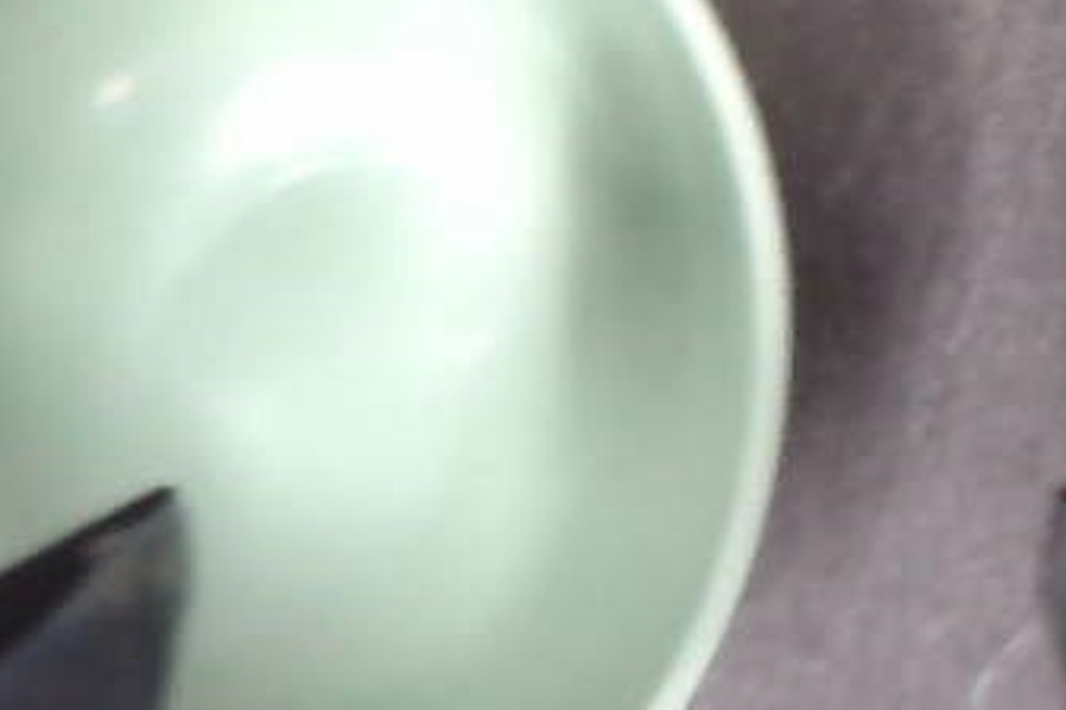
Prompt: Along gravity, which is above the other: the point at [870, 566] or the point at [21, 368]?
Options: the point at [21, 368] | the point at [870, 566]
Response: the point at [21, 368]

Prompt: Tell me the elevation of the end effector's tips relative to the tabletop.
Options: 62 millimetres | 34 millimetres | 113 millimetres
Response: 62 millimetres

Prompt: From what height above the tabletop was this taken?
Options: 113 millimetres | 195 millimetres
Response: 195 millimetres

